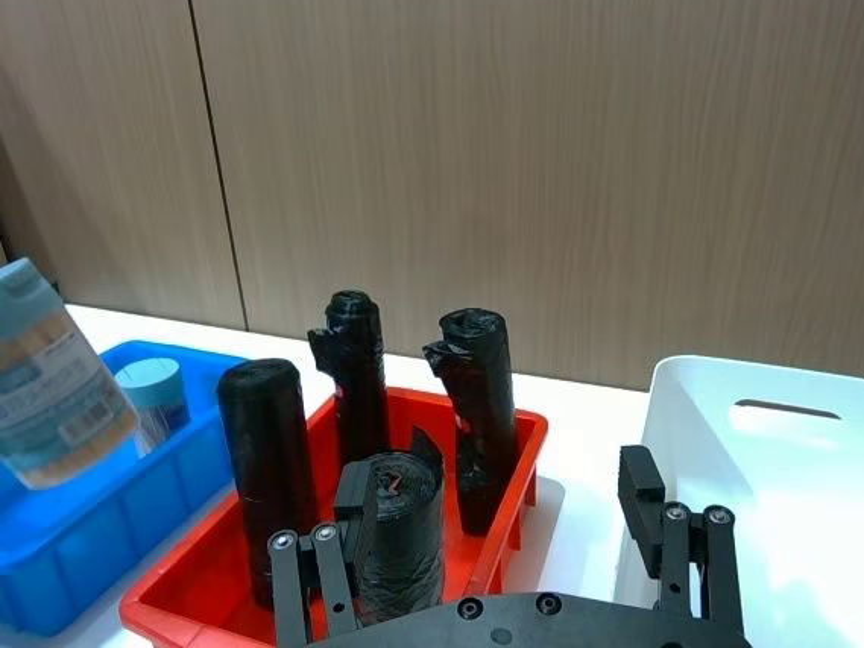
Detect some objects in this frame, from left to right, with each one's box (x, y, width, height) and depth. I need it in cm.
blue plastic bin: [0, 341, 243, 295], 35.4 cm
bottle with blue cap: [0, 258, 137, 231], 22.9 cm
bottle with blue cap: [115, 358, 73, 97], 48.0 cm
red plastic bin: [120, 388, 428, 260], 34.3 cm
black plastic bag roll: [217, 360, 102, 247], 32.5 cm
black plastic bag roll: [308, 291, 81, 175], 43.3 cm
black plastic bag roll: [355, 429, 90, 196], 24.3 cm
black plastic bag roll: [424, 308, 94, 226], 38.8 cm

